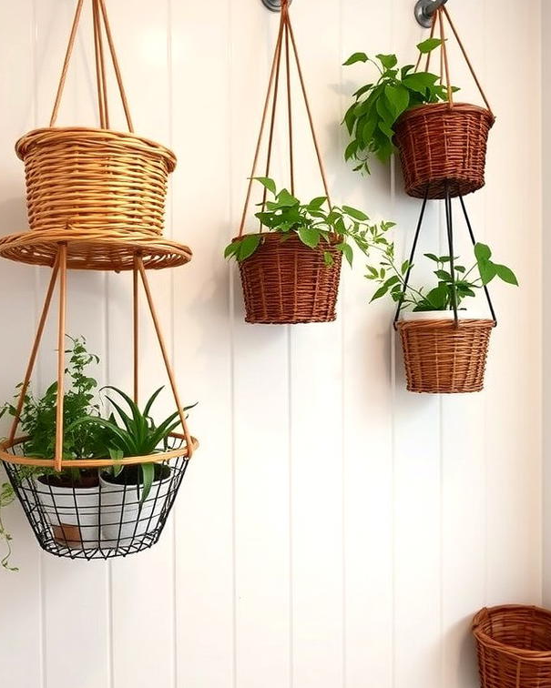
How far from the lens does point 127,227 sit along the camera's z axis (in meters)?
0.95

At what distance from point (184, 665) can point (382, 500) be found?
49 cm

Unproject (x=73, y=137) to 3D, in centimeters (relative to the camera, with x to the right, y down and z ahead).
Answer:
(-26, -26, 93)

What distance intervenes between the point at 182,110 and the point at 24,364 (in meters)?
0.53

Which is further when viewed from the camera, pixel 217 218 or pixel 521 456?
pixel 521 456

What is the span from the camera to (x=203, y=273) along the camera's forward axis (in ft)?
4.29

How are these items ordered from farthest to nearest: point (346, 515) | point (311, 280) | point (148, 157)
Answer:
point (346, 515) → point (311, 280) → point (148, 157)

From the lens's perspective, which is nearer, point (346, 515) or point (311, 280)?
point (311, 280)

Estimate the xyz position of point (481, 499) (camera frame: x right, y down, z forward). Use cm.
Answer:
(45, 34, 155)

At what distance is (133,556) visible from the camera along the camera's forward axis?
4.13 feet

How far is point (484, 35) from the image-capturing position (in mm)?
1546

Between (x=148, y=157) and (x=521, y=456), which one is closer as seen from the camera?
(x=148, y=157)

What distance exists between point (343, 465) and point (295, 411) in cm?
15

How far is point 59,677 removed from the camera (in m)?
1.20

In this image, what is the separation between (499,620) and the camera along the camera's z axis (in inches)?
60.6

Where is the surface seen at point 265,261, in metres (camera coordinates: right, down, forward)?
(-0.02, -0.14, 1.19)

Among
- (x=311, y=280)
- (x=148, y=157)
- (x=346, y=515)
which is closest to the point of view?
(x=148, y=157)

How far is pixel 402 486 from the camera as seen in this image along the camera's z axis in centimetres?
147

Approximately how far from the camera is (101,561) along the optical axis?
1.23 metres

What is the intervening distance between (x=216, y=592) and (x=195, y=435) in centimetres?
29

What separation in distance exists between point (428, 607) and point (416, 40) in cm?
118

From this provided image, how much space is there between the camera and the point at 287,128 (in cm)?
137

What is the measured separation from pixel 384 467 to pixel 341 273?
15.8 inches
